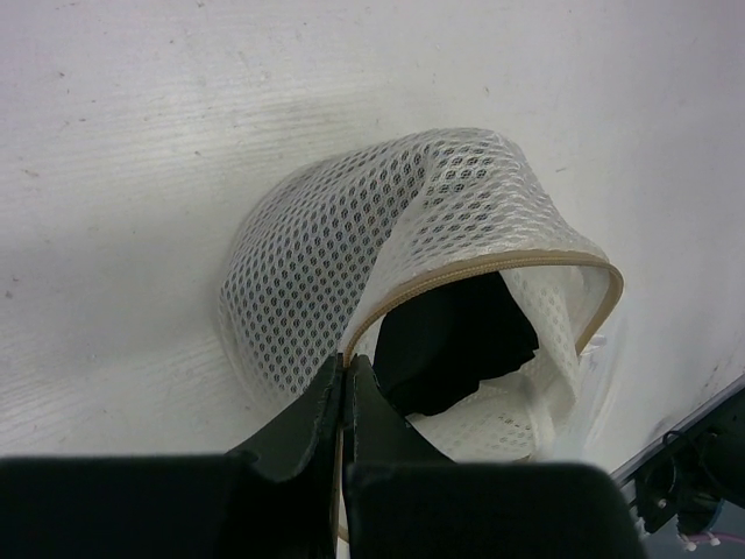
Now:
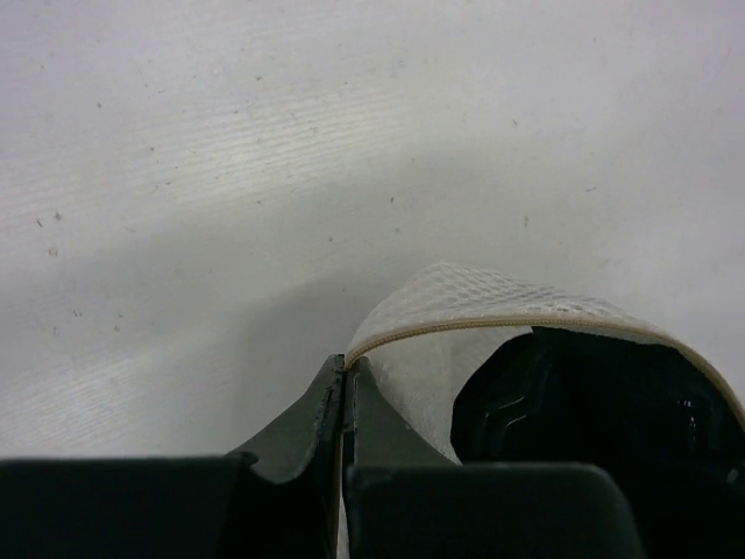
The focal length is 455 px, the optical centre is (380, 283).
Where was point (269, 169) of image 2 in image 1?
[211, 115]
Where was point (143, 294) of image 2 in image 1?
[48, 254]
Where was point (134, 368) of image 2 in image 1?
[34, 346]
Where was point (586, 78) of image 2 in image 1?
[559, 51]
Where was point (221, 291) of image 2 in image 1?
[149, 256]
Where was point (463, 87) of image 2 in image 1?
[435, 45]
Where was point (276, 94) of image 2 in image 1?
[222, 27]
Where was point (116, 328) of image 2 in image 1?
[10, 296]
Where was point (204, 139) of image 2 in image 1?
[131, 70]
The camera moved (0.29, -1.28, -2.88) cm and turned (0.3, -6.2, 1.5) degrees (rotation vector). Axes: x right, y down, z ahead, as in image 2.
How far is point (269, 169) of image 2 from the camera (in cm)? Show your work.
Match in image 1: (211, 115)
Lens distortion: small
With the camera's turn undone = (211, 115) rotated by (-0.3, 6.2, -1.5) degrees = (261, 127)
Parallax in y = 127 - 169 = -42 px
Pixels from centre = 127 - 283 = -156 px
Depth = (focal length * move down - pixels from centre * move ahead) / parallax = (455 * (-1.28) - (-156) * (-2.88)) / (-42) = (-582.4 - 449.28) / (-42) = -1031.68 / (-42) = 24.6 cm
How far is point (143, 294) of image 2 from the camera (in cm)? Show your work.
Match in image 1: (48, 254)
Lens distortion: small
With the camera's turn undone = (48, 254) rotated by (-0.3, 6.2, -1.5) degrees = (118, 266)
Parallax in y = 266 - 294 = -28 px
Pixels from centre = 266 - 283 = -17 px
Depth = (focal length * move down - pixels from centre * move ahead) / parallax = (455 * (-1.28) - (-17) * (-2.88)) / (-28) = (-582.4 - 48.96) / (-28) = -631.36 / (-28) = 22.5 cm
